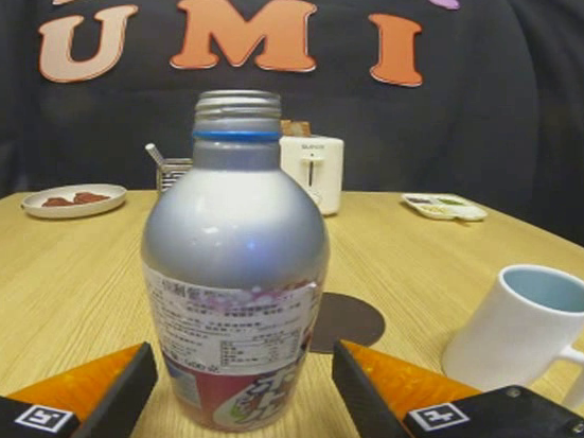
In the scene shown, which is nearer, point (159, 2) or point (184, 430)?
point (184, 430)

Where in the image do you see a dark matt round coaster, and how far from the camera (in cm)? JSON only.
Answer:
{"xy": [349, 320], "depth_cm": 24.3}

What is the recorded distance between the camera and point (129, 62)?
63.1 cm

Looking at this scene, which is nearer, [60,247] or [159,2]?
[60,247]

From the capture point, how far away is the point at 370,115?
71.2cm

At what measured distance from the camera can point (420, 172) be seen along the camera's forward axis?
30.15 inches

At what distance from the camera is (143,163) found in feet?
2.35

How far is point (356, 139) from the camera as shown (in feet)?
2.40

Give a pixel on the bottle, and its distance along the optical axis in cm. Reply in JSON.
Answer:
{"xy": [234, 270], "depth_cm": 9.7}

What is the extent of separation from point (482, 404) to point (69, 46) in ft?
3.07

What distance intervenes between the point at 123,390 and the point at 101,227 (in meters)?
0.41

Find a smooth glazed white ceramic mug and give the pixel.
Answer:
[524,328]

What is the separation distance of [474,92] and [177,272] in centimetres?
85.4

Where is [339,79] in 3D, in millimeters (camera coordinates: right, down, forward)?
(111, -337, 678)

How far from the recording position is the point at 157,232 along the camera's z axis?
10.3cm

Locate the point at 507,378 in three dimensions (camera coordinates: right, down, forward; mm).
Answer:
(121, 93, 140)

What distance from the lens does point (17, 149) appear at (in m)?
0.68

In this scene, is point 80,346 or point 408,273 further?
point 408,273

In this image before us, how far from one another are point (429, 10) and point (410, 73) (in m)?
0.21

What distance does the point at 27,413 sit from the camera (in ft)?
0.19
